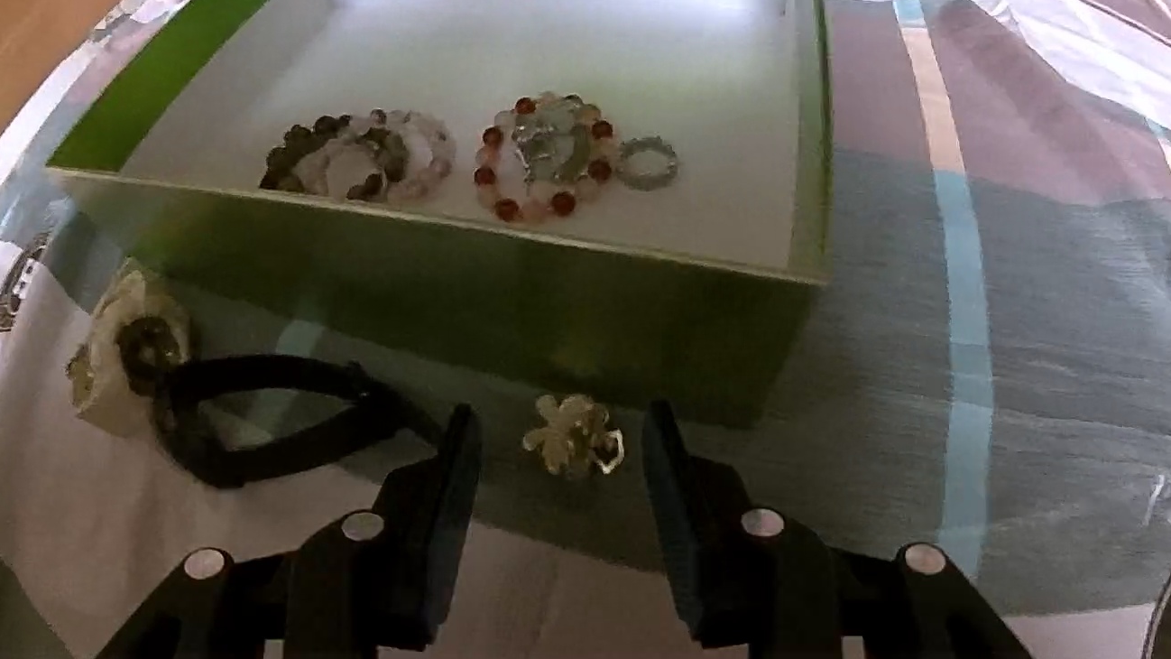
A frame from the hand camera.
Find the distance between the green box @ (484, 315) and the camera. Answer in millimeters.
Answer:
119 mm.
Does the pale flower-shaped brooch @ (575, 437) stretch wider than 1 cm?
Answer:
Yes.
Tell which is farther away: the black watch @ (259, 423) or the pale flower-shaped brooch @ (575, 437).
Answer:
The black watch.
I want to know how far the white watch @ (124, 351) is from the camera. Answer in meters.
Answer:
0.145 m.
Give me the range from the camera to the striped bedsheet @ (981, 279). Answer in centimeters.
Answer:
14.4 cm.
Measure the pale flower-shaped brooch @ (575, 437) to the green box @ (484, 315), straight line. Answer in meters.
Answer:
0.038 m.
